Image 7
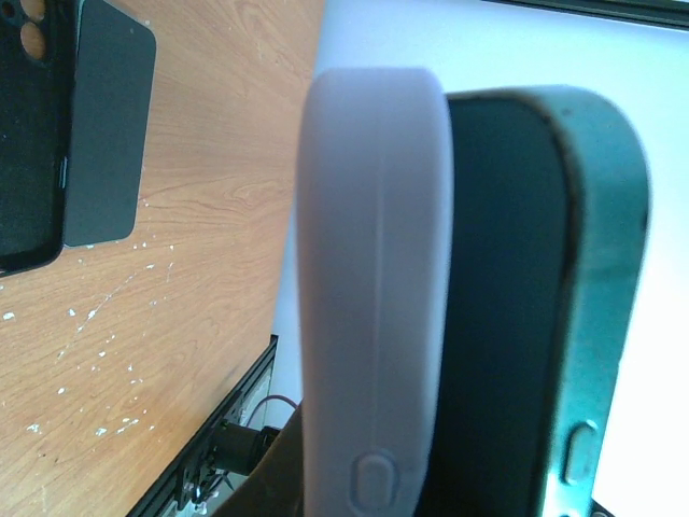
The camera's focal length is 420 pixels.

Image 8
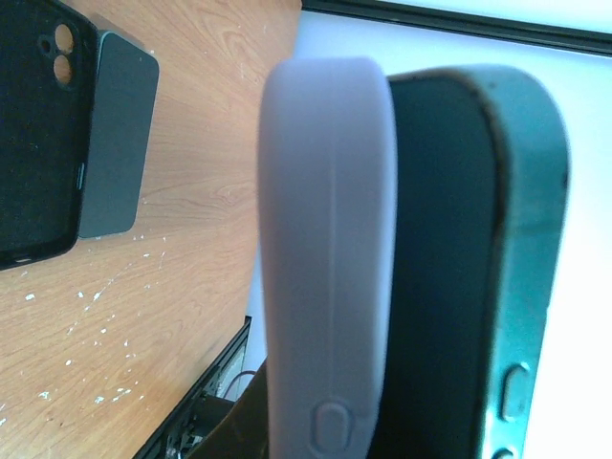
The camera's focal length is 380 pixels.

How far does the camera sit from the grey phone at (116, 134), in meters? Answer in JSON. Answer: {"answer_m": 0.278}
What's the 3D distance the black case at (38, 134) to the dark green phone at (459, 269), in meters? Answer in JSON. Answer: {"answer_m": 0.247}
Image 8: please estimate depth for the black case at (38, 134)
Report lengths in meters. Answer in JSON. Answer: {"answer_m": 0.216}
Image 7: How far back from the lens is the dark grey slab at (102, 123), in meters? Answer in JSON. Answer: {"answer_m": 0.260}
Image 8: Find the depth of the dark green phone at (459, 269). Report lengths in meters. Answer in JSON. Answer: {"answer_m": 0.058}
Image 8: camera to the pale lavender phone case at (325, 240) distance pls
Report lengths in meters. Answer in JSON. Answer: {"answer_m": 0.053}
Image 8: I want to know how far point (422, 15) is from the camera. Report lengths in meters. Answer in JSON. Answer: {"answer_m": 0.755}
